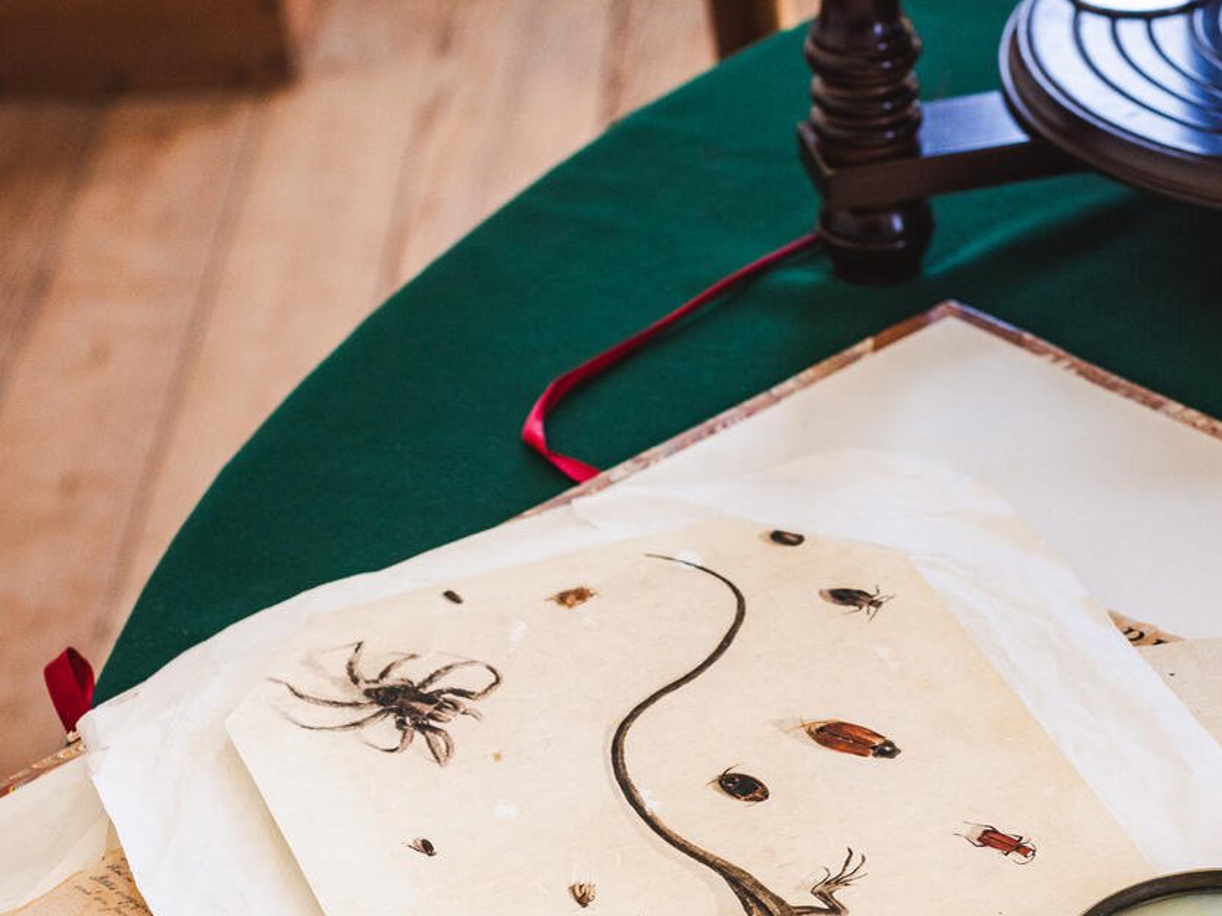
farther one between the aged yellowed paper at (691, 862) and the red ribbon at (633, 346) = The red ribbon.
